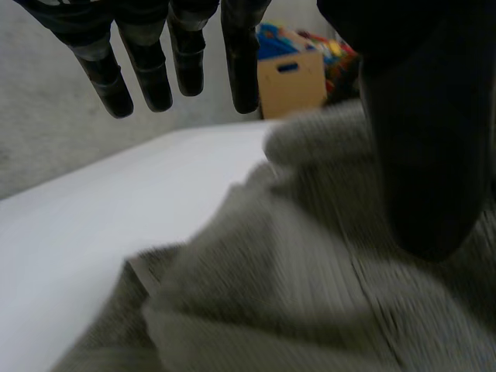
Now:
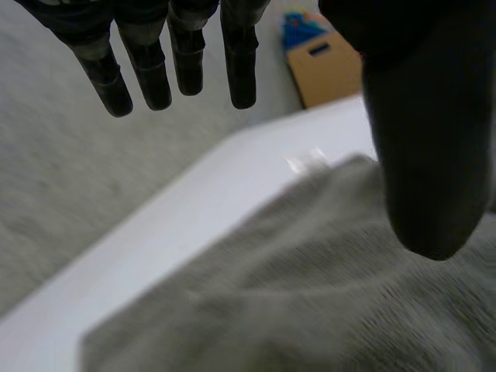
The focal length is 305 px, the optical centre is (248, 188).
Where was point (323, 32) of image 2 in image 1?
[294, 51]
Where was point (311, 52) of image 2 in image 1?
[279, 69]
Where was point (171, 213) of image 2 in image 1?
[62, 202]
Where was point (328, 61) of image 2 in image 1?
[294, 82]
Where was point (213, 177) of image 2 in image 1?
[132, 170]
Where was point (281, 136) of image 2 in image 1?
[223, 141]
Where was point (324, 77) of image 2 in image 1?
[287, 97]
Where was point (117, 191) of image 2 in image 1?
[5, 162]
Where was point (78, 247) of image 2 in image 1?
out of view
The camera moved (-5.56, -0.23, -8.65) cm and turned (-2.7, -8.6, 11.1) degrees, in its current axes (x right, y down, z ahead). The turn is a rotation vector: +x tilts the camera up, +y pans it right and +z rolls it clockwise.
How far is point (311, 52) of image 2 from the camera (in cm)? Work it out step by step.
In image 1: (279, 69)
Lens distortion: small
Without the rotation = (279, 69) rotated by (2.7, 8.6, -11.1) degrees = (301, 41)
Parallax in y = 41 - 52 = -11 px
Pixels from centre = 41 - 188 = -147 px
Depth = (focal length * move down - pixels from centre * move ahead) / parallax = (305 * (-0.23) - (-147) * (-8.65)) / (-11) = (-70.15 - 1271.55) / (-11) = -1341.7 / (-11) = 122.0 cm
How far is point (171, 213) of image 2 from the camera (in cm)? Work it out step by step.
In image 1: (62, 202)
Lens distortion: small
Without the rotation = (62, 202) rotated by (2.7, 8.6, -11.1) degrees = (124, 216)
Parallax in x = 124 - 171 = -47 px
Pixels from centre = 124 - 248 = -124 px
Depth = (focal length * move right - pixels from centre * move ahead) / parallax = (305 * (-5.56) - (-124) * (-8.65)) / (-47) = (-1695.8 - 1072.6) / (-47) = -2768.4 / (-47) = 58.9 cm
